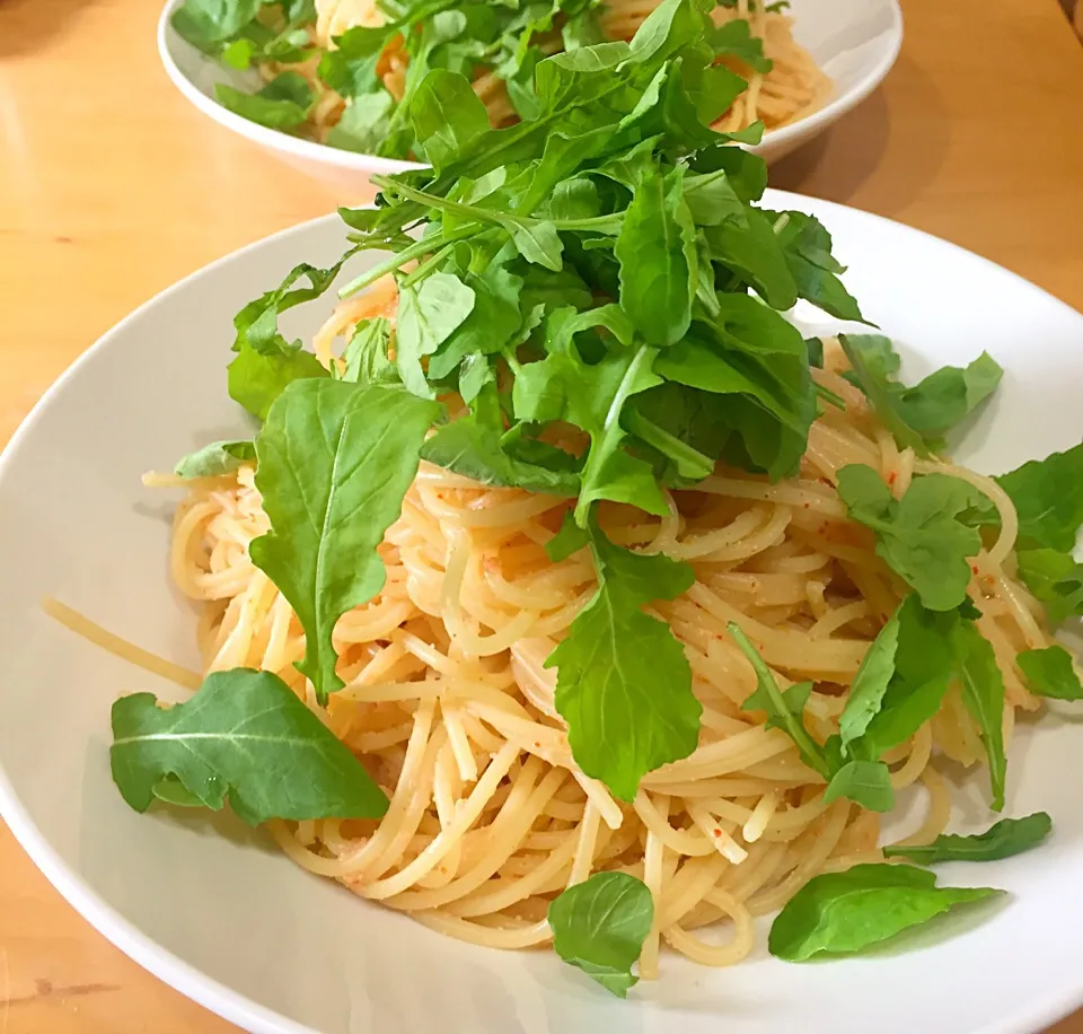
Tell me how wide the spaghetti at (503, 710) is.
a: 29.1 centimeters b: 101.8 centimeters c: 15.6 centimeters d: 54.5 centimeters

c: 15.6 centimeters

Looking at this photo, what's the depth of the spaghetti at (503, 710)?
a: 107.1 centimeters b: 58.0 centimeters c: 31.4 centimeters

c: 31.4 centimeters

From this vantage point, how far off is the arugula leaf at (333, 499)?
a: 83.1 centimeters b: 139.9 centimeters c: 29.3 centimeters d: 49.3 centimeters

c: 29.3 centimeters

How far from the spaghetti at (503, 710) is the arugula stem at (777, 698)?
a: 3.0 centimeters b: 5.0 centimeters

b: 5.0 centimeters

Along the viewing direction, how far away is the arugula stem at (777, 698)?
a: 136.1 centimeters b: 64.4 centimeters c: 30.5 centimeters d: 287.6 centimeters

c: 30.5 centimeters

